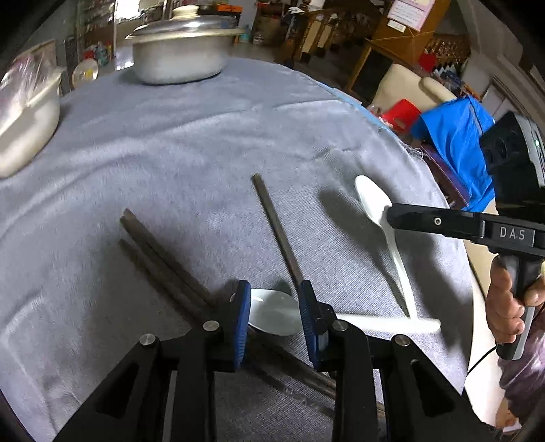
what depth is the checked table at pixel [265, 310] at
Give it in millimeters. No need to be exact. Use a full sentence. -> I can't see the checked table here.
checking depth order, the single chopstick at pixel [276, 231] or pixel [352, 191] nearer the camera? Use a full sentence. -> Between the single chopstick at pixel [276, 231] and pixel [352, 191], the one closer to the camera is the single chopstick at pixel [276, 231].
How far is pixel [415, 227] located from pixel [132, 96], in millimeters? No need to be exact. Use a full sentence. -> The real-world distance between pixel [415, 227] and pixel [132, 96] is approximately 395 mm.
